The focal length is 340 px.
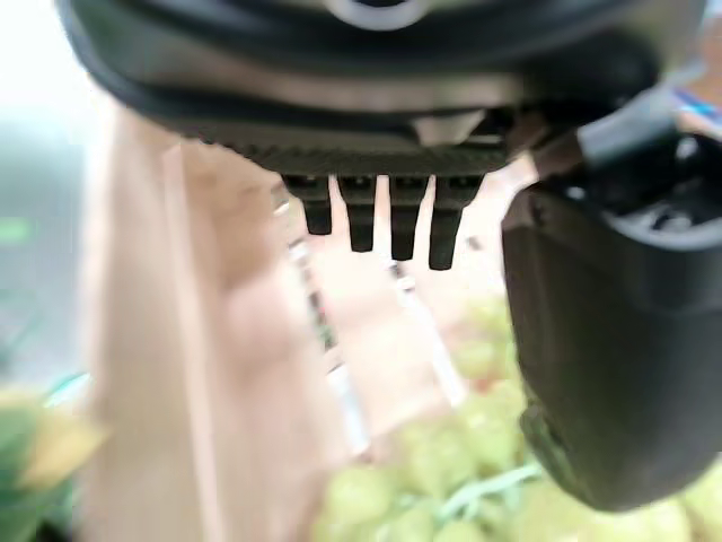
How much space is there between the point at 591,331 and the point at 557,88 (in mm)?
41

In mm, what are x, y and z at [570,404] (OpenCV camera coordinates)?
(43, 28, 77)

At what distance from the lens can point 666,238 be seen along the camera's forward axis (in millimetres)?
47

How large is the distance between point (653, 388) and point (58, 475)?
159 millimetres

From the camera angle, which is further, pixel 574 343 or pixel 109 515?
pixel 109 515

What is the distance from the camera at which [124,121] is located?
24.2cm

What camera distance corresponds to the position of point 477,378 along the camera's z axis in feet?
0.73

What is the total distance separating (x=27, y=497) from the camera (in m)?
0.10

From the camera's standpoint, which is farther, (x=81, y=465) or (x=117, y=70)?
(x=81, y=465)

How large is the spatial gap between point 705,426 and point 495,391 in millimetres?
154

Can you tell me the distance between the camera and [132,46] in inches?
1.81

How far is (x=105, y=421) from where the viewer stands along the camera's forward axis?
139mm

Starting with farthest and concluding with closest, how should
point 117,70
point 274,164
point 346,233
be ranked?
1. point 346,233
2. point 274,164
3. point 117,70

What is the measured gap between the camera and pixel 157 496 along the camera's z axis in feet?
0.49

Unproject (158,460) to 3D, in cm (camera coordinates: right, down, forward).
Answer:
(-10.2, 8.3, 15.9)

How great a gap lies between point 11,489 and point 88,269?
0.331 ft

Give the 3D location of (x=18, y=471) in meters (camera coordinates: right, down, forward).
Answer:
(-0.101, 0.053, 0.094)

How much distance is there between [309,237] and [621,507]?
0.818 feet

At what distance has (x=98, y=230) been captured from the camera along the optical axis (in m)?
0.17

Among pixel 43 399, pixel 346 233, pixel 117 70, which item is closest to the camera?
pixel 117 70

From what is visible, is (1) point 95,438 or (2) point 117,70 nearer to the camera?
(2) point 117,70

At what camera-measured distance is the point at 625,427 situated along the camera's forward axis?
0.07 m

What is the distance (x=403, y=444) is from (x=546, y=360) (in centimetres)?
16.1
